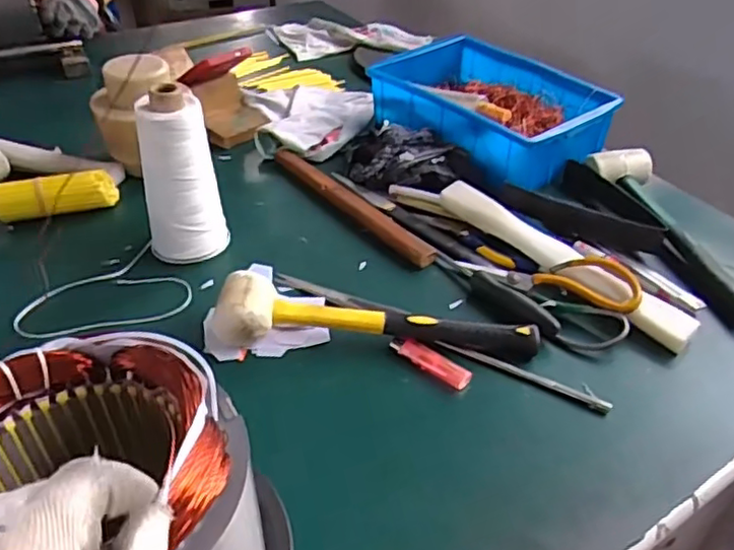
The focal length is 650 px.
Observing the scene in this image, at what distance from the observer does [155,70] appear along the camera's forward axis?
77.7 cm

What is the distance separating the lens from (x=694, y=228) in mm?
832

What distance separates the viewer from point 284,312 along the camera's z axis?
59.0 centimetres

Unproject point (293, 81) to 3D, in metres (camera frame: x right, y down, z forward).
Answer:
(-0.114, -0.304, 1.033)

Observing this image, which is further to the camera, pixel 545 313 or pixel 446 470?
pixel 545 313

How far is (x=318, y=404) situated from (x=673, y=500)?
0.291m

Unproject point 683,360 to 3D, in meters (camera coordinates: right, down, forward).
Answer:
(0.300, 0.081, 0.601)

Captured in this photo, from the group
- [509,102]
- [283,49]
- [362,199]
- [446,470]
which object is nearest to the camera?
[446,470]

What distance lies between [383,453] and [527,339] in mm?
165

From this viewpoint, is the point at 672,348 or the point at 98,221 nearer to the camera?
the point at 672,348

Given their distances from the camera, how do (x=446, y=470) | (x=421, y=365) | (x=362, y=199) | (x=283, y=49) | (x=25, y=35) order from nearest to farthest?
(x=446, y=470) → (x=421, y=365) → (x=362, y=199) → (x=25, y=35) → (x=283, y=49)

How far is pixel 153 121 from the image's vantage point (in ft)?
1.961

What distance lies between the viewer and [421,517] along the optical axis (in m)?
0.486

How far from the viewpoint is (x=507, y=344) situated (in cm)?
57.8

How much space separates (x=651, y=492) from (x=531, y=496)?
95mm

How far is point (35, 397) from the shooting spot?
35.1cm

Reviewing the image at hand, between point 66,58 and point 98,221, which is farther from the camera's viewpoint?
point 66,58

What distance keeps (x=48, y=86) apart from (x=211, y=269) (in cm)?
56.8

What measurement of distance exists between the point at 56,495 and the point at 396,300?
0.455 meters

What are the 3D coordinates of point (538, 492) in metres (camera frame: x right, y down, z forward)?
(0.129, 0.163, 0.482)

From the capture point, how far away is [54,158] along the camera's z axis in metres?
0.828

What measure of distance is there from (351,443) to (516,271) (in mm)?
248

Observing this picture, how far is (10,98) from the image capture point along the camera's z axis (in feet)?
3.331
